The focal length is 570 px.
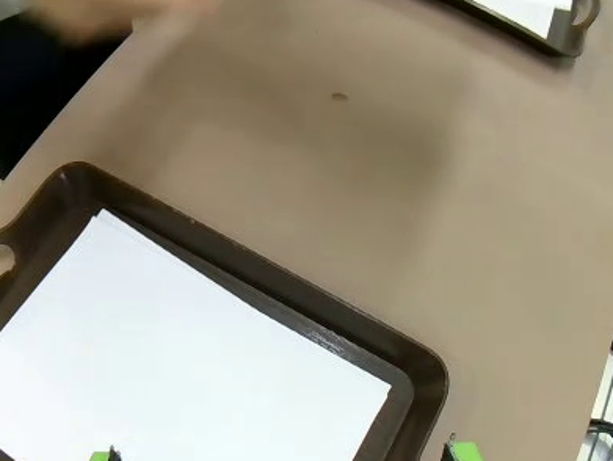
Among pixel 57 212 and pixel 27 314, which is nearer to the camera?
pixel 27 314

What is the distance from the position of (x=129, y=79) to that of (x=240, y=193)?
0.184 m

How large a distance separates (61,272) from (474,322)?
368 mm

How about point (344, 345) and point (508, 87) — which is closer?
point (344, 345)

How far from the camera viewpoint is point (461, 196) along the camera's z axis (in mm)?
549

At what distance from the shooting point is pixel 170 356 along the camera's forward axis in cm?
43.7

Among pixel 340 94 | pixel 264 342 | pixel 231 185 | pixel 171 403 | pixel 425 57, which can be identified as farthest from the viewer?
pixel 425 57

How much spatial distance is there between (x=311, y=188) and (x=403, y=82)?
0.179 metres

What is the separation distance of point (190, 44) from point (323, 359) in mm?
369

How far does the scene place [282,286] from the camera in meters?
0.463

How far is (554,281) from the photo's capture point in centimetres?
52.2

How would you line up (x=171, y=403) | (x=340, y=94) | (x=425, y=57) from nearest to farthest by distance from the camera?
(x=171, y=403) → (x=340, y=94) → (x=425, y=57)

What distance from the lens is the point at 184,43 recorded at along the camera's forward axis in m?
0.593

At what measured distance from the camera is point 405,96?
59.7 centimetres

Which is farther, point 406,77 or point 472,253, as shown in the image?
point 406,77

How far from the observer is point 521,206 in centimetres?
55.5

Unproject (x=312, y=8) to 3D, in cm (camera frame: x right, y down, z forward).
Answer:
(1.0, -26.5, 64.2)

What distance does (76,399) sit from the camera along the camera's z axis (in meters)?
0.410

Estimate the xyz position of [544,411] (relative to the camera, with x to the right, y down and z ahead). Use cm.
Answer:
(21.8, 15.8, 46.2)

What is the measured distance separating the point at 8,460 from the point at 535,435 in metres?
0.450

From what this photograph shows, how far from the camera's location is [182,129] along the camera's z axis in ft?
1.774

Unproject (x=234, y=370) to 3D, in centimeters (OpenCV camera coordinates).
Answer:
(-5.7, 11.2, 44.0)

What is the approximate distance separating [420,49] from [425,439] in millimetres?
436
